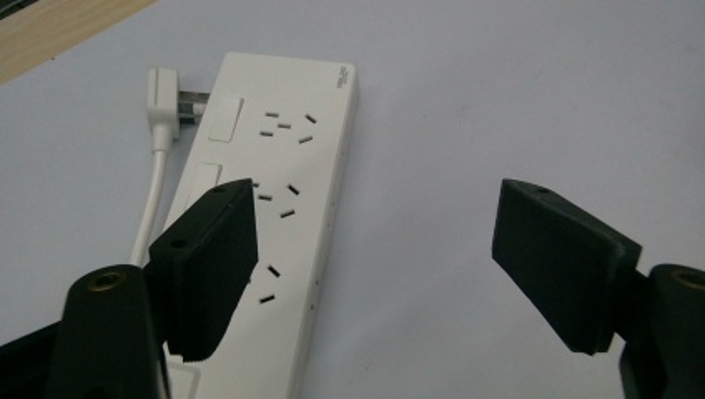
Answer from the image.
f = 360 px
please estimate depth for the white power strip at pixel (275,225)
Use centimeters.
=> 18.8 cm
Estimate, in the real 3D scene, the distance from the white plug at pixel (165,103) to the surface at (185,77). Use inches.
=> 2.2 in
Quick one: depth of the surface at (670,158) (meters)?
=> 0.212 m
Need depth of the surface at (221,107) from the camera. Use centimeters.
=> 21.4 cm
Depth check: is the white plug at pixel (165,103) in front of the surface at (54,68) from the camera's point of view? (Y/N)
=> Y
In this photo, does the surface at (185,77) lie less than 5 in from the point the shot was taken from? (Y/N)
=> N
